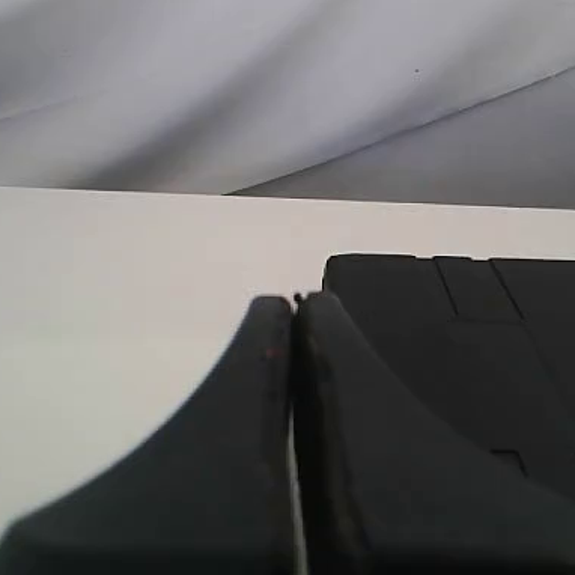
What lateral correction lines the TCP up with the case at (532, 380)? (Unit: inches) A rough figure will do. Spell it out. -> right five inches
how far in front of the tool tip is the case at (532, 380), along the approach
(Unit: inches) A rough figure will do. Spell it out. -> eight inches
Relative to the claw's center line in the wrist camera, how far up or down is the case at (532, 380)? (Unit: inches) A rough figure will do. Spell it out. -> down six inches
